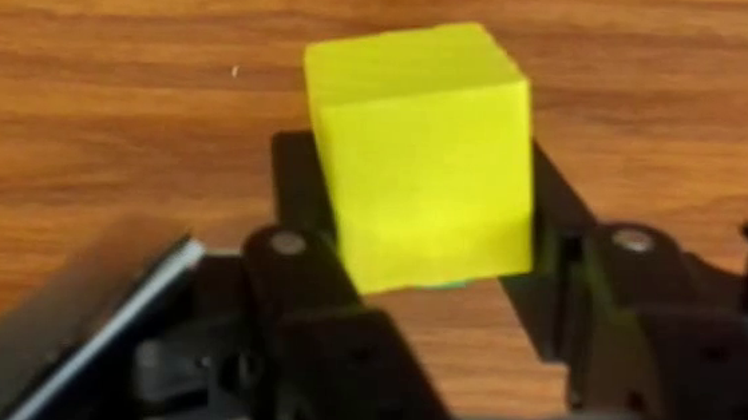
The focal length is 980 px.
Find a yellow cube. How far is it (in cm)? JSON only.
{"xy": [428, 181], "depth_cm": 14.3}
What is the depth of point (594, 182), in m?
0.242
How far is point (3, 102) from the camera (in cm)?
25.3
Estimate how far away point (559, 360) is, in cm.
14.1
